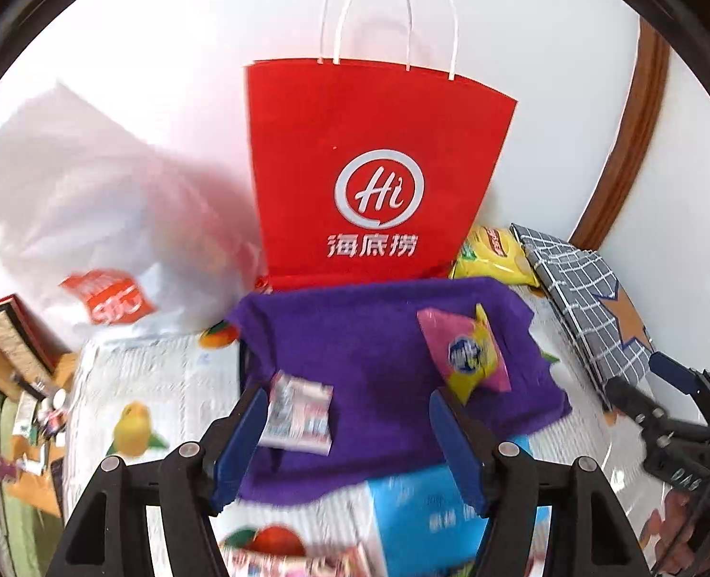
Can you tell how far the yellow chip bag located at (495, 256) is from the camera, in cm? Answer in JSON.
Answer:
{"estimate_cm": 40.2}
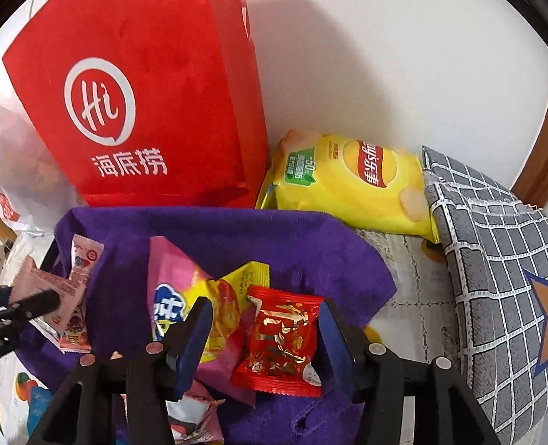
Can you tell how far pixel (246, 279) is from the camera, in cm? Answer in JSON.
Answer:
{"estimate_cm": 15.2}
